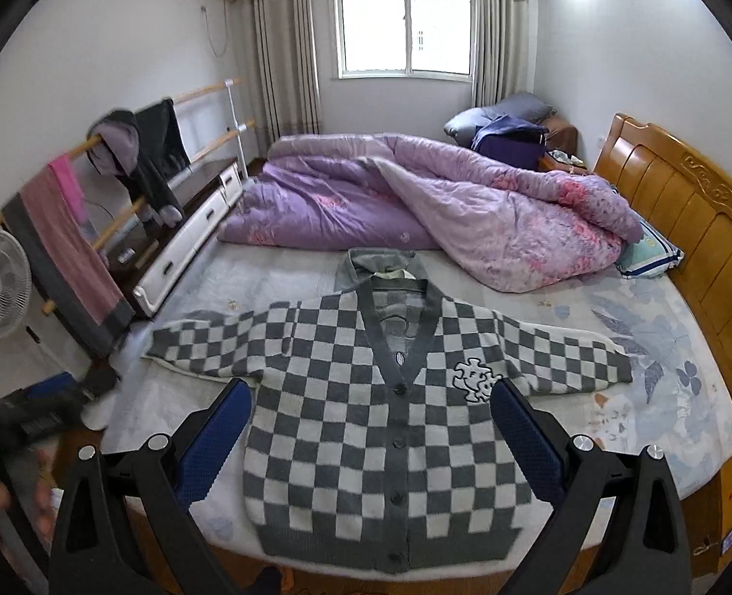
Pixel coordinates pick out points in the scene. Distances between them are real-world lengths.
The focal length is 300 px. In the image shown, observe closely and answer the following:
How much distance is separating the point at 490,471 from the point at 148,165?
1864 millimetres

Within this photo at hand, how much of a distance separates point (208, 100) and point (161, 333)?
89.01 inches

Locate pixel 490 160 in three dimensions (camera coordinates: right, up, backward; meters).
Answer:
(0.533, 0.587, -1.091)

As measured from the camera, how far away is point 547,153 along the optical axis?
1762mm

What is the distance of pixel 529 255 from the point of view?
2.634ft

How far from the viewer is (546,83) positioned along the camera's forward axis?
1.897 metres

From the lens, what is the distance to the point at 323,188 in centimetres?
108.4

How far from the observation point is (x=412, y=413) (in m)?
0.549

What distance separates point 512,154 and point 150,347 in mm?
2382

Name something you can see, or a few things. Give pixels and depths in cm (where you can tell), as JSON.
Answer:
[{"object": "white fan", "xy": [5, 283]}, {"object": "wooden headboard", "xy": [682, 216]}, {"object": "clothes rack", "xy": [115, 227]}, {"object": "crumpled purple quilt", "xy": [418, 211], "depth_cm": 92.4}, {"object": "low cabinet", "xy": [192, 235], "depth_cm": 167.6}, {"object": "grey-and-white checkered cardigan", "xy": [370, 418], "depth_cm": 54.5}]

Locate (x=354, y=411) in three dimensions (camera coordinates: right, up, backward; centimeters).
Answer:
(-2.2, -22.5, -55.4)

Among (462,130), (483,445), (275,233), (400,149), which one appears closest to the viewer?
(483,445)

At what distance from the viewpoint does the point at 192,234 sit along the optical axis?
1.685 m

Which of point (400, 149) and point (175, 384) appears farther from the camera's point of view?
point (400, 149)

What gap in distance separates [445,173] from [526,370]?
904 millimetres

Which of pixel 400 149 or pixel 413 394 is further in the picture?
pixel 400 149

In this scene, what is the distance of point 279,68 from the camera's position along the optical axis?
2202 mm

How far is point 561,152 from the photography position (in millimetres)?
1715
